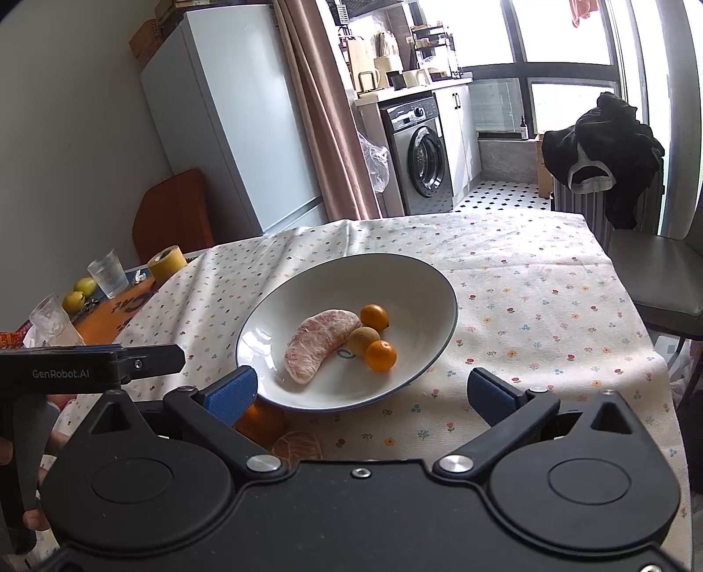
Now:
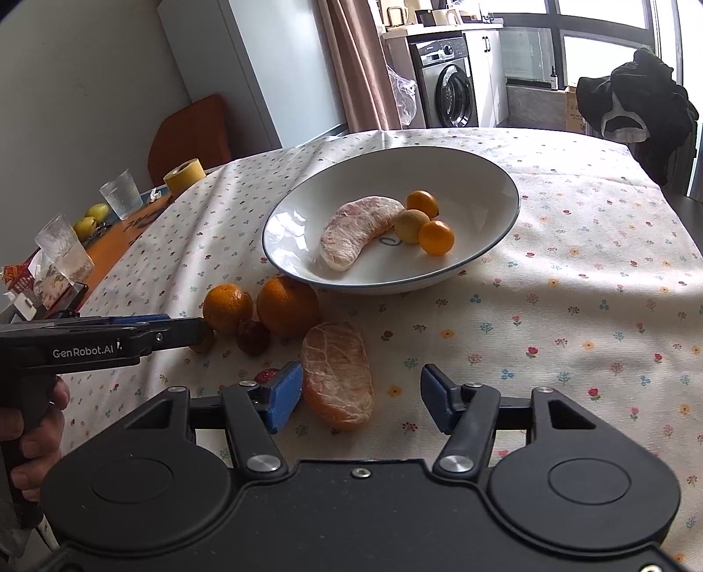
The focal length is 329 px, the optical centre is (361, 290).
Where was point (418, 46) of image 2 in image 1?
[389, 111]
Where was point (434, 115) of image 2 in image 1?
[407, 179]
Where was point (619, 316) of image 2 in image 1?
hidden
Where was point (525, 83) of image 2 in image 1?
[496, 135]
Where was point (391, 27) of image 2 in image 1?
[363, 93]
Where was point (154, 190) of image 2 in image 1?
[139, 270]
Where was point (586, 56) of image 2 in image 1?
[554, 101]
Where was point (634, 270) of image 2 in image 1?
[570, 365]
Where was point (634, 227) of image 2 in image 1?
[577, 315]
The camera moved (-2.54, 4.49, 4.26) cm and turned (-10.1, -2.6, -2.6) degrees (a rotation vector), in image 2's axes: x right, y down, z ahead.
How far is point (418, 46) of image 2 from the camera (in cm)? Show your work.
In image 1: (389, 111)
Lens distortion: too large to triangulate
Estimated depth ≈ 127.9 cm
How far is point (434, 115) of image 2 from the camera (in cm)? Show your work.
In image 1: (407, 179)
Lens distortion: too large to triangulate
Estimated depth ≈ 155.6 cm
